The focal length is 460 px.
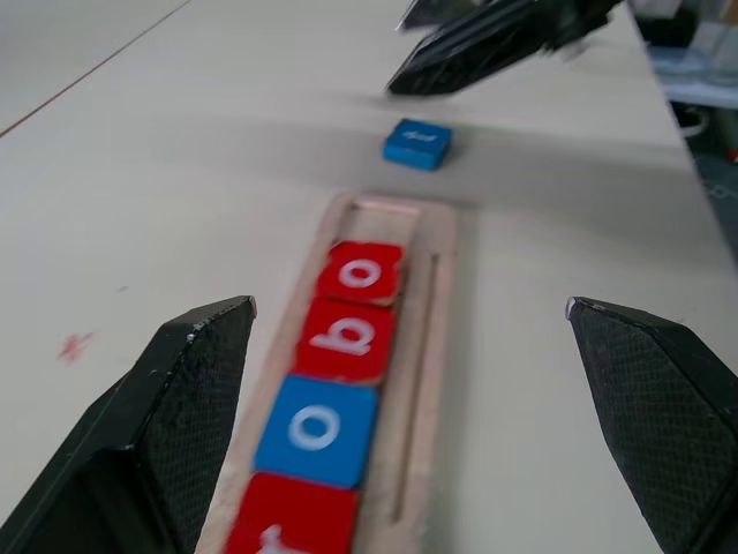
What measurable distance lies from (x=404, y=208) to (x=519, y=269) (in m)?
0.058

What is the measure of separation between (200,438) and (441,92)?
201 millimetres

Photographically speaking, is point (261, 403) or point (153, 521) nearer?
point (153, 521)

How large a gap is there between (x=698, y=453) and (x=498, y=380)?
3.71 inches

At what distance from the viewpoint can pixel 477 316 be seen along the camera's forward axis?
0.173 metres

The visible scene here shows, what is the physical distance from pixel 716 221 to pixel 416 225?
0.144 metres

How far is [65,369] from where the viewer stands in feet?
0.511

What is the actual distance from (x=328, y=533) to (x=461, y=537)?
0.037 metres

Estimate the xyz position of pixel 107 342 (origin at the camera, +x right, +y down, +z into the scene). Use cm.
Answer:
(-9.5, 2.3, 16.4)

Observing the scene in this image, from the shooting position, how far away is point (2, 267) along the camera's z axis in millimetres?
184

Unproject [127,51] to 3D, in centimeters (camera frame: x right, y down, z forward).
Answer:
(-17.3, -16.3, 32.1)

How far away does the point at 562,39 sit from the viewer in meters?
0.186

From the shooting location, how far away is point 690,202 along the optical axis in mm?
223

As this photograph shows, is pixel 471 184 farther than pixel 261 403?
Yes

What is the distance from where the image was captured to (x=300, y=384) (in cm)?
14.3

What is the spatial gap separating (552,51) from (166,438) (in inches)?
8.07

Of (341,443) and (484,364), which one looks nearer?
(341,443)

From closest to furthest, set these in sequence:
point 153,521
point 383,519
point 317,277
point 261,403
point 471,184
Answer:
point 153,521
point 383,519
point 261,403
point 317,277
point 471,184

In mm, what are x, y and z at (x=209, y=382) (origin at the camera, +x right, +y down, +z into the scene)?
(-27, 17, 76)

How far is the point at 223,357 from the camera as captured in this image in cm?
8.3

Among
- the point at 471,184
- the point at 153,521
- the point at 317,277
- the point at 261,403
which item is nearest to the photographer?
the point at 153,521

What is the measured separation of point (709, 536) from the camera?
0.198 ft

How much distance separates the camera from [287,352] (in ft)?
0.508
